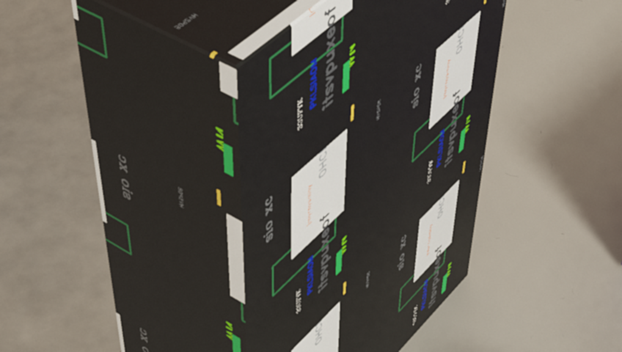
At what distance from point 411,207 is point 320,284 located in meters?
0.063

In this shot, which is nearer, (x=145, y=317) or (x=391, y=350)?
(x=145, y=317)

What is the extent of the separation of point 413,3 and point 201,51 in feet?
0.321

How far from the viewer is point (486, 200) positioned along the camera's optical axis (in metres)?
0.633

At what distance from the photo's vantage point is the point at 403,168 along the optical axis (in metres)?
0.472

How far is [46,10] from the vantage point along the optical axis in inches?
89.58

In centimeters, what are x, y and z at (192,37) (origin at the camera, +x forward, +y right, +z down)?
(35.4, -3.4, -3.9)

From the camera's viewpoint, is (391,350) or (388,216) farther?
(391,350)

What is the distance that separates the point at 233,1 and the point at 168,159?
0.056 meters

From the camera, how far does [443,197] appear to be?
1.712ft

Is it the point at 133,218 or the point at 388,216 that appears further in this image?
the point at 388,216

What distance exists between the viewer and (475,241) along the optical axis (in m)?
0.611

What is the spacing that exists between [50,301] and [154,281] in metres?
1.358

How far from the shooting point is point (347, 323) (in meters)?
0.493

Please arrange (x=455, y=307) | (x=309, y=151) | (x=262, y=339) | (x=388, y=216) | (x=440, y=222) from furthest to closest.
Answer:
(x=455, y=307) > (x=440, y=222) > (x=388, y=216) > (x=262, y=339) > (x=309, y=151)

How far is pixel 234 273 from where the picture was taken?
0.404 m

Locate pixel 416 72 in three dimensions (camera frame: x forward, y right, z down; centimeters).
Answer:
(44.5, 3.8, -3.7)

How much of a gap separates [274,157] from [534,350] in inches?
8.87

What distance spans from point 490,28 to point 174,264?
0.519ft

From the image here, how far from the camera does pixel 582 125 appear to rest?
2.222 ft

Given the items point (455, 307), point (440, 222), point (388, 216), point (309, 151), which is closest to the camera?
point (309, 151)

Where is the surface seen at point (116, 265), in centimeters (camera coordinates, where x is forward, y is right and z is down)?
(45.0, -7.0, 3.3)

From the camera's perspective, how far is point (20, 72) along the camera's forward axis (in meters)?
2.140
